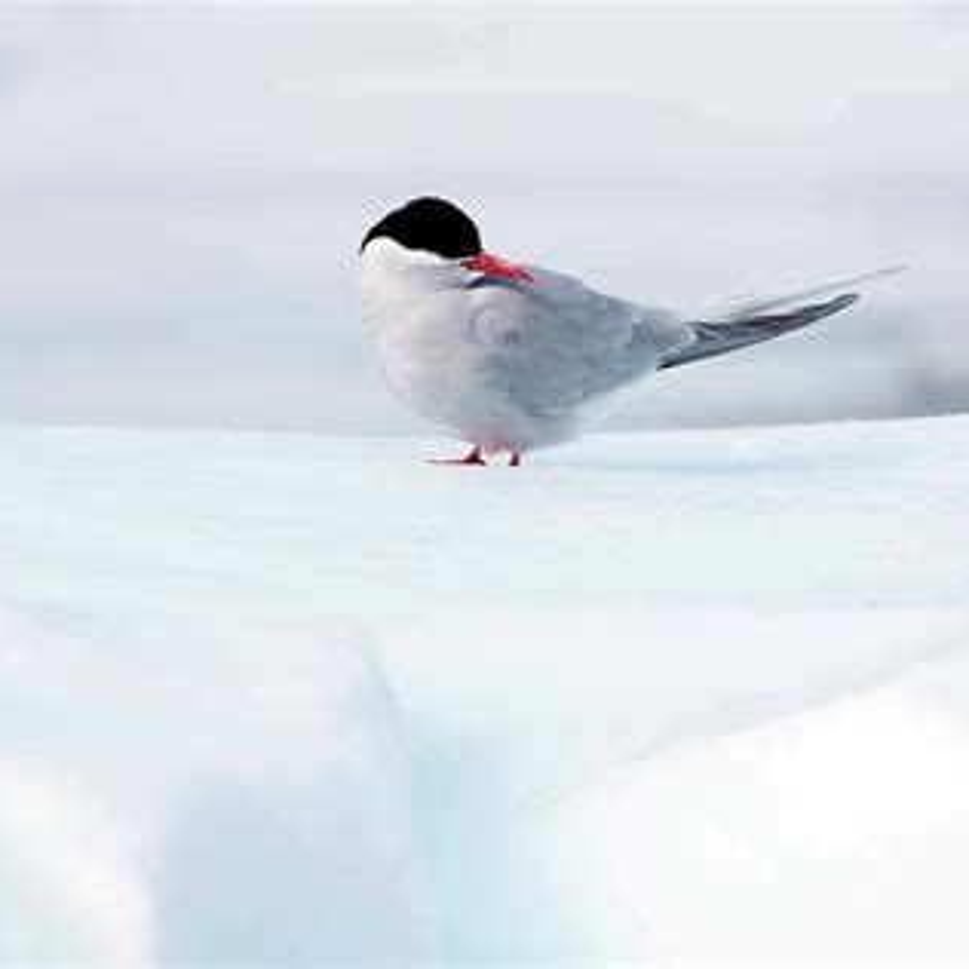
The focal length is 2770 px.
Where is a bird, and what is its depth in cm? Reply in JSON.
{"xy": [532, 332], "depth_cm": 140.6}
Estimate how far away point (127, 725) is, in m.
0.885
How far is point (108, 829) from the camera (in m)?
0.850
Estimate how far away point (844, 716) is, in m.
0.937
